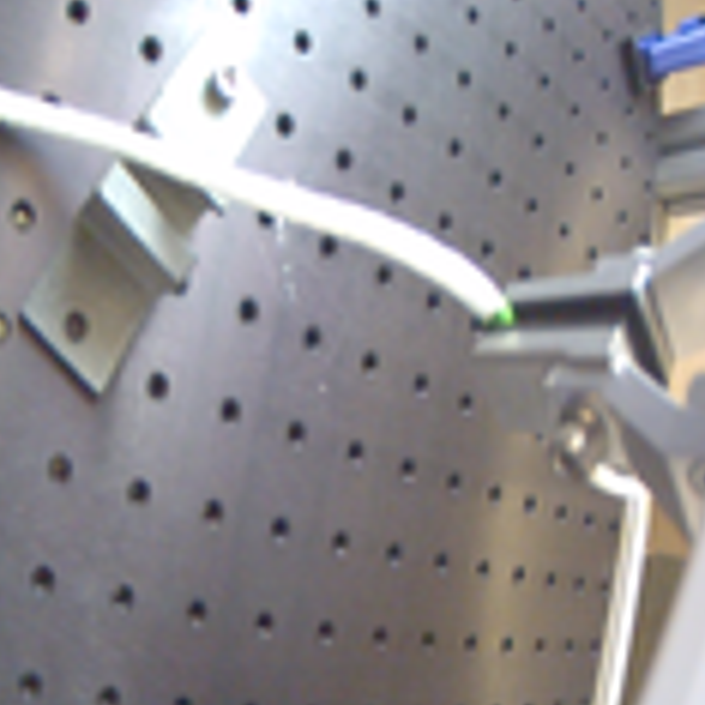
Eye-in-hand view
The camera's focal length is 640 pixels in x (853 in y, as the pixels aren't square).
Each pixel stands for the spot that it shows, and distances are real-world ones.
For the log: distance between the spot at <99, 605> and the spot at <370, 424>? Reply in plain English. -> distance from the spot at <99, 605> to the spot at <370, 424> is roughly 10.6 centimetres
How far apart are the spot at <304, 51> and the spot at <81, 629> in real space, point to point? Reply in plain English. -> The 3D distance between the spot at <304, 51> and the spot at <81, 629> comes to 16.8 centimetres.
Find any fixture and give the pixel. -> <123, 244>
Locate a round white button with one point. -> This photo doesn't show any round white button.
